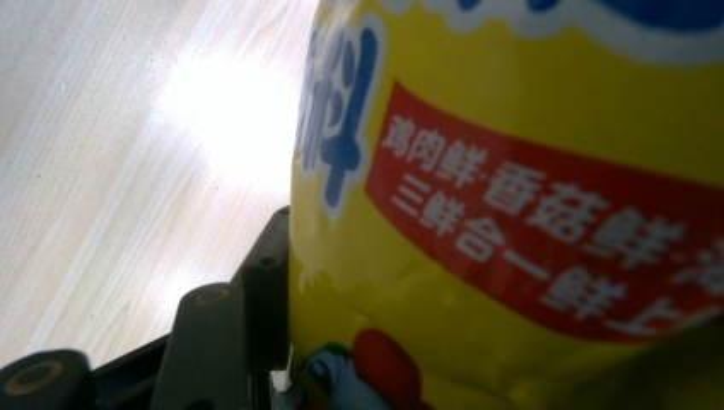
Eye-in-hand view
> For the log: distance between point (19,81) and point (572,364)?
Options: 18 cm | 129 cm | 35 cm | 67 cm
18 cm
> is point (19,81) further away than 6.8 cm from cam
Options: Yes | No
Yes
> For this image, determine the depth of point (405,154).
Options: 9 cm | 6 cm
6 cm
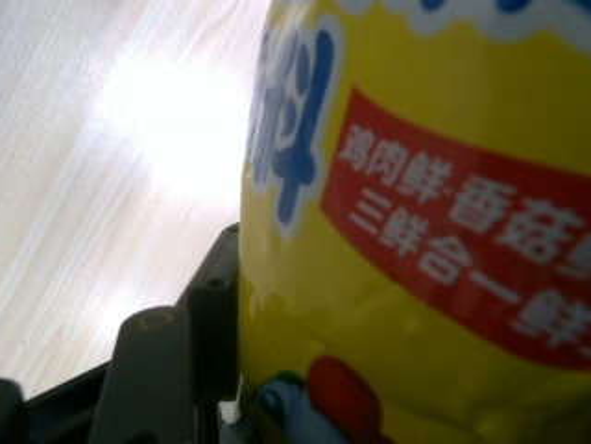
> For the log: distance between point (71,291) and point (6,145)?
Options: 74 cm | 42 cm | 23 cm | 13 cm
13 cm
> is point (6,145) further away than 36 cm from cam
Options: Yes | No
No
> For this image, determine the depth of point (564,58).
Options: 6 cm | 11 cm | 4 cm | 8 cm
4 cm
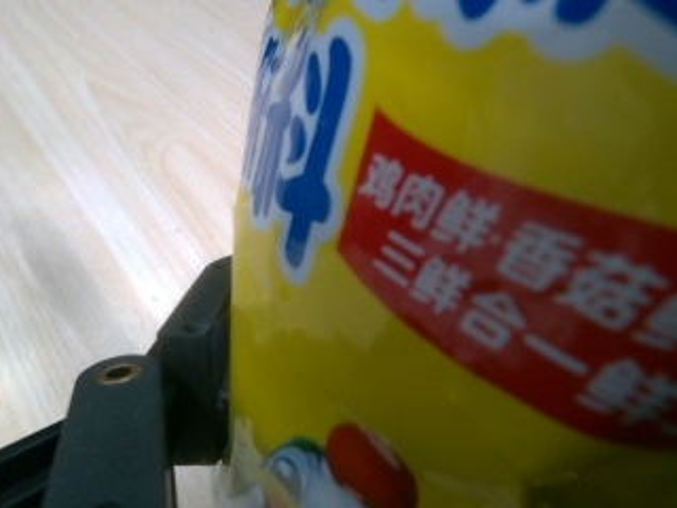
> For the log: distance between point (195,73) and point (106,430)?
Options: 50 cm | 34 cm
34 cm
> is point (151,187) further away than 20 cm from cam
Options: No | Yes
Yes
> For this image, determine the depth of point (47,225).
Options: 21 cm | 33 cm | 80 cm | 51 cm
21 cm
